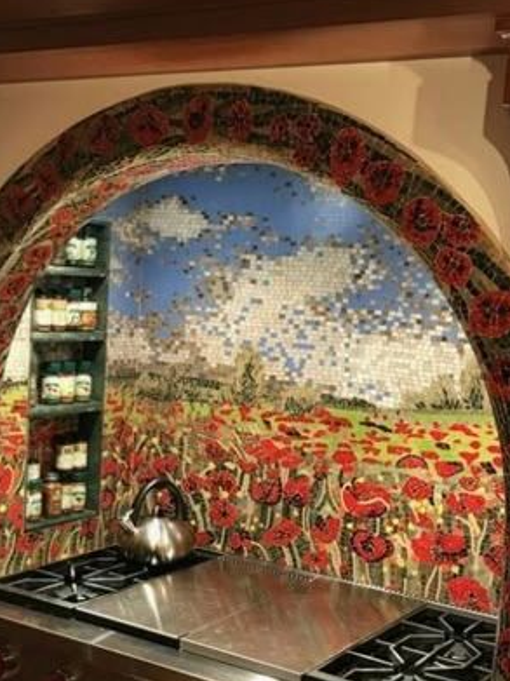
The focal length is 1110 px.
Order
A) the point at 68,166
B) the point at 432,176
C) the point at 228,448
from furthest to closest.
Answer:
the point at 228,448
the point at 68,166
the point at 432,176

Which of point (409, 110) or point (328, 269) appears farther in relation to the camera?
point (328, 269)

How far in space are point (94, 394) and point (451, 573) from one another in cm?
113

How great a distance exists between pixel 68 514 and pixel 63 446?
7.4 inches

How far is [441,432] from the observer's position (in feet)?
8.46

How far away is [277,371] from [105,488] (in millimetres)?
657

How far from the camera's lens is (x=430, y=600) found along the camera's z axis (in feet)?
8.50

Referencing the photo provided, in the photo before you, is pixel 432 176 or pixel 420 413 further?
pixel 420 413

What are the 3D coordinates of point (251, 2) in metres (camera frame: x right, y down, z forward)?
(-0.01, -0.53, 1.80)

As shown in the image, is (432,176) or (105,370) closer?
(432,176)

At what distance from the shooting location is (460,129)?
1.92m

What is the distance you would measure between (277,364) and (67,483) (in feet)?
2.27

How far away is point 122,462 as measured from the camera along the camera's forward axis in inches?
124

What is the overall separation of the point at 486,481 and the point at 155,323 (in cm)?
104

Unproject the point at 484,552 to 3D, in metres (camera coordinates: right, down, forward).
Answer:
(0.52, 0.48, 2.51)

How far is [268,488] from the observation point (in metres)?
2.84

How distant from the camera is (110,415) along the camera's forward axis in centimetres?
313

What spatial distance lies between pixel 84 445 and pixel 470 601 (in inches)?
46.0

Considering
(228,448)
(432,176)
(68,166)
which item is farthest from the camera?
(228,448)

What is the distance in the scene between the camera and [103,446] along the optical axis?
10.2 ft

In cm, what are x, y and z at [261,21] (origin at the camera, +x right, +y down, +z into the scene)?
(1, -50, 182)

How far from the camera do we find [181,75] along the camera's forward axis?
222cm

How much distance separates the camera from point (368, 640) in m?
2.30
